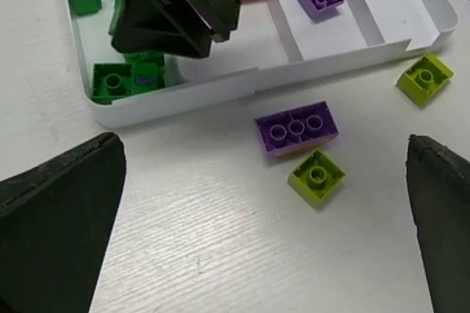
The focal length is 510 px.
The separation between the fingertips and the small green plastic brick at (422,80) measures 33 centimetres.
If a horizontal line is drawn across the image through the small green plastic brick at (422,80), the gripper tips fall below it.
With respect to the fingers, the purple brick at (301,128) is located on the right.
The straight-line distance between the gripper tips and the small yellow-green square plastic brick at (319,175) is 27 centimetres.
